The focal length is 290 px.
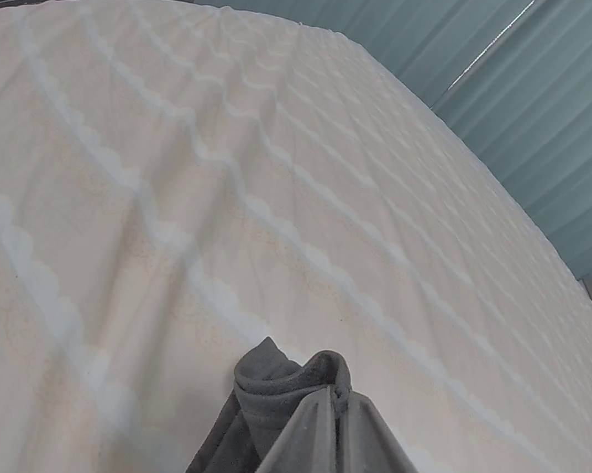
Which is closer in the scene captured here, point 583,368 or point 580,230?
point 583,368

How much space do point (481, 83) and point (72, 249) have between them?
1492 millimetres

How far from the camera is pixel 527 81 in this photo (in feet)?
3.055

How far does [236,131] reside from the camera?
255mm

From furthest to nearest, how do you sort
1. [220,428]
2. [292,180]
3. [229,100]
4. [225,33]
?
[225,33] → [229,100] → [292,180] → [220,428]

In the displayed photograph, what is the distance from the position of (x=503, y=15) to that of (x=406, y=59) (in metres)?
0.499

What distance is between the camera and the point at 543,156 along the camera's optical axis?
1.027 meters

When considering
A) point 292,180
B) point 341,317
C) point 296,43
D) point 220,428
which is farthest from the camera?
point 296,43

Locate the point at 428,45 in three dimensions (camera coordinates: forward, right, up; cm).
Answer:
(111.2, 59.0, 90.9)

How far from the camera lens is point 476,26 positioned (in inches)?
37.54

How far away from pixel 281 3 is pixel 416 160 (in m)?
1.557

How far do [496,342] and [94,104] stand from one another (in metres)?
0.466

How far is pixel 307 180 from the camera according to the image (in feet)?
0.886

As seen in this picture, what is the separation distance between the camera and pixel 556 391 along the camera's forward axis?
0.286 meters

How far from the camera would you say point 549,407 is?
0.254m

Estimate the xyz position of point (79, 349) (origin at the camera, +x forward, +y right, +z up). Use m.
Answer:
(0.108, -0.098, -0.048)

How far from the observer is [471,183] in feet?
2.028

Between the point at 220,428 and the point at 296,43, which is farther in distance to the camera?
the point at 296,43

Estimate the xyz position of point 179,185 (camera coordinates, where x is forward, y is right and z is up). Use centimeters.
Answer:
(18.9, -7.9, 3.4)

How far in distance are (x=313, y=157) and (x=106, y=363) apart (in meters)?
0.257

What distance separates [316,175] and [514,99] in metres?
1.316

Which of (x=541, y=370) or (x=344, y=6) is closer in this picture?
(x=541, y=370)

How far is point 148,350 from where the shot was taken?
122 millimetres
